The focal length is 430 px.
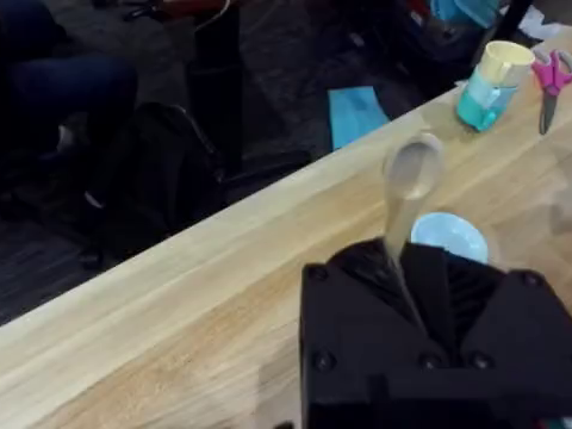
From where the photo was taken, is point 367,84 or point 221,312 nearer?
point 221,312

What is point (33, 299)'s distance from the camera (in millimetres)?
1277

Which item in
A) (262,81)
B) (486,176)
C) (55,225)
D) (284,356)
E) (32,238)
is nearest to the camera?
(284,356)

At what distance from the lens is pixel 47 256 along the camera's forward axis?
1.36 m

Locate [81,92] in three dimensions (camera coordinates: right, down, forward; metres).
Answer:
(-0.537, -0.321, 1.153)

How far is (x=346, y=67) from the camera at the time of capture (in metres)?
2.05

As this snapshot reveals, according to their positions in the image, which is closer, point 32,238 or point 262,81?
point 32,238

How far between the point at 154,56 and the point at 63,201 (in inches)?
35.27

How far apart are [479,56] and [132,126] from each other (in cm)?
147.1

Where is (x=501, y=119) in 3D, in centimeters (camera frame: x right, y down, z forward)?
(29.1, -12.8, 58.3)

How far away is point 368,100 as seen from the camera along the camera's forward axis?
1.90m

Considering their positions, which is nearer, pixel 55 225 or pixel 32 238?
pixel 55 225

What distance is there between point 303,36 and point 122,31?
87.4cm

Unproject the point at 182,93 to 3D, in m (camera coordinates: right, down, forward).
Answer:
(-0.442, -0.519, 1.876)

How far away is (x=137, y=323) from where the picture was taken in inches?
14.73

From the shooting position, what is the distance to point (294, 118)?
1818 mm

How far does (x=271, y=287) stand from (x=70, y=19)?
7.346 feet

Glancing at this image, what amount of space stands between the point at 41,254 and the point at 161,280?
116.6cm

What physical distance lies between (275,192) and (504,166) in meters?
0.29

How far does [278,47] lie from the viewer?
2.11 m

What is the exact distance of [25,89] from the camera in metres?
1.08

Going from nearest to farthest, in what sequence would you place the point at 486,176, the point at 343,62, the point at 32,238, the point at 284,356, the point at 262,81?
1. the point at 284,356
2. the point at 486,176
3. the point at 32,238
4. the point at 262,81
5. the point at 343,62

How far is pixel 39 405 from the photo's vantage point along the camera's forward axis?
0.33 meters
